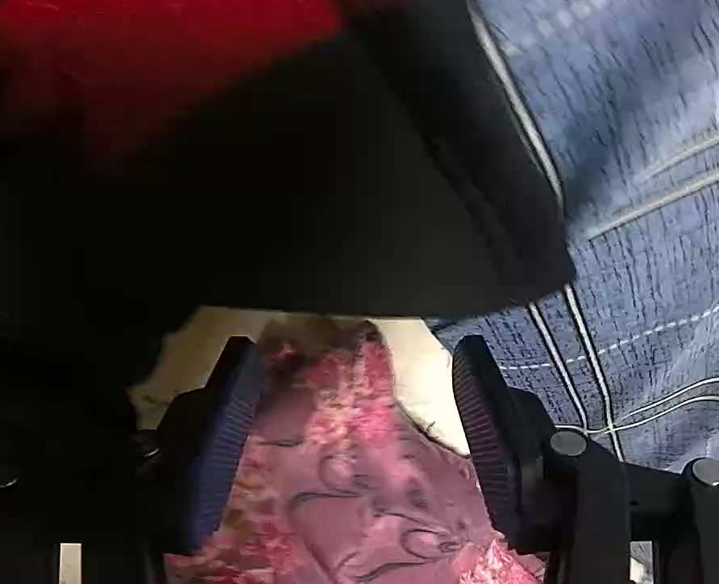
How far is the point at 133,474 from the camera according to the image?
0.075 metres

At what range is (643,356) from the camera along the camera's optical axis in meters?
0.213

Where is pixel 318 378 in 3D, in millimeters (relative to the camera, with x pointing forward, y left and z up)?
(158, 13, -28)

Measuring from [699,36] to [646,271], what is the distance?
100 mm

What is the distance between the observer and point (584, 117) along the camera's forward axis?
137 mm

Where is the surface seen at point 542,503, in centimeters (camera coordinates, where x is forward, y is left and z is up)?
(7.4, -3.0, -3.6)

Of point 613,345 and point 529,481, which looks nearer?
point 529,481

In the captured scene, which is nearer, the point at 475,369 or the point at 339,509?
the point at 475,369

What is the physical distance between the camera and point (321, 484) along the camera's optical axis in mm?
152

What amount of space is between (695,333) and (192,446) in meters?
0.227

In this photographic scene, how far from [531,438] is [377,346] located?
0.088 m

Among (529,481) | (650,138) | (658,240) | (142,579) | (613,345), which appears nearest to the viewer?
(142,579)

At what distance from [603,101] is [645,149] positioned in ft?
0.080

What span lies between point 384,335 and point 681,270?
12.9cm

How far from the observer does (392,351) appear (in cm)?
17.9

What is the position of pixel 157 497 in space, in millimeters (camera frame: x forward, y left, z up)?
(72, 32, -34)

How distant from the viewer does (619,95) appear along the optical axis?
130mm

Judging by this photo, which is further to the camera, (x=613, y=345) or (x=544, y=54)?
(x=613, y=345)

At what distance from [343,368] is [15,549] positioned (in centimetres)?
11.8

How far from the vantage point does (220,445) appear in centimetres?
9.2

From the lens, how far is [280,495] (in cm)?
14.1

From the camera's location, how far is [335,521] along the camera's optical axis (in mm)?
154

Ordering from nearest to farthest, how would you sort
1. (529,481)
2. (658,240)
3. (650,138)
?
(529,481)
(650,138)
(658,240)
